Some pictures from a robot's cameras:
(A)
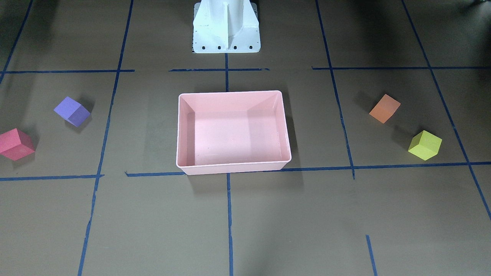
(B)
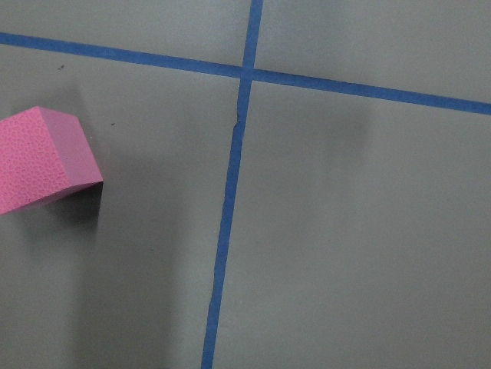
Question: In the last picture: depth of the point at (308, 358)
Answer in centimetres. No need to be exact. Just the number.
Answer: 32

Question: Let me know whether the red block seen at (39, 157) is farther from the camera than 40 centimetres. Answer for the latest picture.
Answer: no

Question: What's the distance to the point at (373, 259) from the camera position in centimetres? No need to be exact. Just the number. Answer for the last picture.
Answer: 32

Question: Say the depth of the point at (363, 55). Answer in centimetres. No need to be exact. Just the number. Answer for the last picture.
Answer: 31

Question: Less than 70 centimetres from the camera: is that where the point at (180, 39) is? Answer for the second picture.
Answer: yes

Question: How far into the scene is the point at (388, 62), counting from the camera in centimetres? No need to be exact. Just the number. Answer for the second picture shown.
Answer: 31

